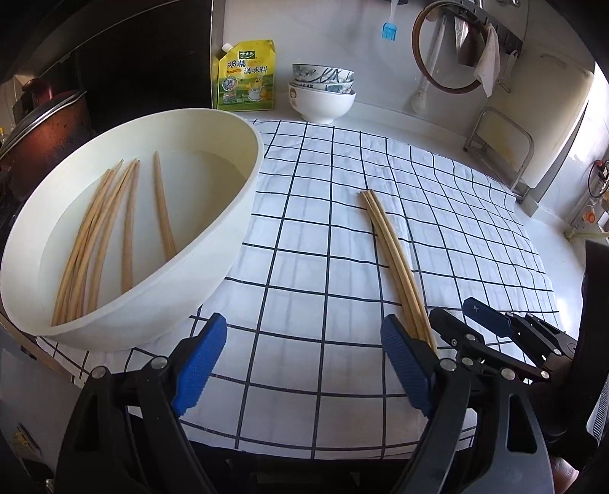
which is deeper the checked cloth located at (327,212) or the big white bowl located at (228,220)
the checked cloth

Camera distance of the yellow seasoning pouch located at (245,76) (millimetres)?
385 mm

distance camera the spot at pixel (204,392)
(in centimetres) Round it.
12 cm

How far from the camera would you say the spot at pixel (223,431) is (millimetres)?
109 mm

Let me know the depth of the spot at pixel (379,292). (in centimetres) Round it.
19 cm

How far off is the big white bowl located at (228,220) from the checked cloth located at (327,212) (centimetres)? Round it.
14 cm

